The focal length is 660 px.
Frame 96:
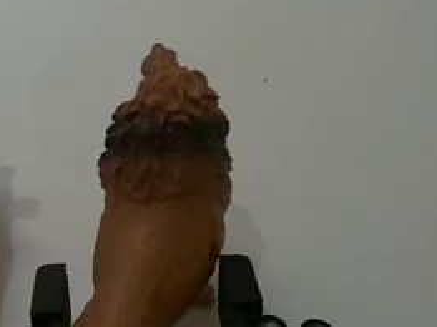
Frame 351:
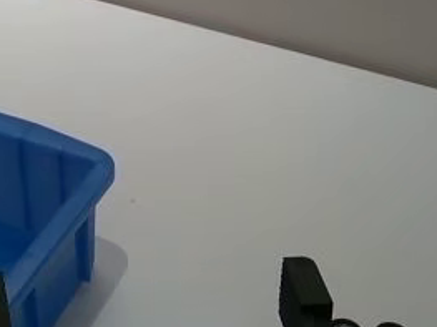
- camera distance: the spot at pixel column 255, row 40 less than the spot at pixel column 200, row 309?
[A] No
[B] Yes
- A
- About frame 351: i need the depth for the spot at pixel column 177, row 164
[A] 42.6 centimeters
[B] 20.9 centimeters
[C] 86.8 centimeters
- A
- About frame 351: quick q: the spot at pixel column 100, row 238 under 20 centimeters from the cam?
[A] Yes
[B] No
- B
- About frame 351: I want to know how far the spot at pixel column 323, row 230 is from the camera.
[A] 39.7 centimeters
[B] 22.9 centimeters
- A
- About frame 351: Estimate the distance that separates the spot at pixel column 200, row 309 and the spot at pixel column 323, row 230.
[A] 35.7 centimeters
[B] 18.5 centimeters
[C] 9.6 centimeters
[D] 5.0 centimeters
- C
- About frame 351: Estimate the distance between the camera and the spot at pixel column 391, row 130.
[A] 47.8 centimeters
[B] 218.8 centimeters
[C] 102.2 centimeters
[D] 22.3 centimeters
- A
